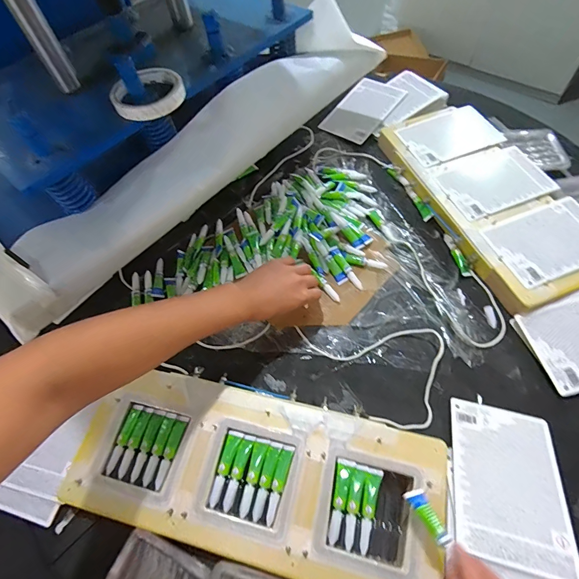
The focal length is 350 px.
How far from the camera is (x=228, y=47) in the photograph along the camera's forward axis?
0.492 metres

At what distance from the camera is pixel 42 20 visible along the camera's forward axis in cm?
42.1

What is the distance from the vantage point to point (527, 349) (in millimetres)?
487

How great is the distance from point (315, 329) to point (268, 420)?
0.152 metres

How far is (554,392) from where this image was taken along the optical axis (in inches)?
18.05

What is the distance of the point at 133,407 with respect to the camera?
454 mm

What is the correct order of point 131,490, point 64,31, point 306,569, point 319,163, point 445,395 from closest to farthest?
point 306,569
point 131,490
point 445,395
point 64,31
point 319,163

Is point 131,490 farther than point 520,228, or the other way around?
point 520,228

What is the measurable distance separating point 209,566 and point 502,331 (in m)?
0.472

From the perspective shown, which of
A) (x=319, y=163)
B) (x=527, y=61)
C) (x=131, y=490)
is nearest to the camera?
(x=131, y=490)

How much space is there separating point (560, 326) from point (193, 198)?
0.534m

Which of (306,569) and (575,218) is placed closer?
(306,569)

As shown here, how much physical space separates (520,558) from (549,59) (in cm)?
242.4

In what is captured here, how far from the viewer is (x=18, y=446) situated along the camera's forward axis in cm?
24.6

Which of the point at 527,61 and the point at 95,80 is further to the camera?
the point at 527,61

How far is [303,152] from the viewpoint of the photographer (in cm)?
70.4

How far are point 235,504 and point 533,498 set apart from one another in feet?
1.069

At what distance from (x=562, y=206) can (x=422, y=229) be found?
0.682ft

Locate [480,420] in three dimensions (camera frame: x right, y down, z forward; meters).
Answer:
(0.243, 0.166, 0.447)

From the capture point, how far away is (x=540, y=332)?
19.09 inches

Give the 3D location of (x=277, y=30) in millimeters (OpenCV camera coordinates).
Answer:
(-18, -381, 519)

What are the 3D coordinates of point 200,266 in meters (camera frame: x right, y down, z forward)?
(-0.148, -0.038, 0.586)

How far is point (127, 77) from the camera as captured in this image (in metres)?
0.438
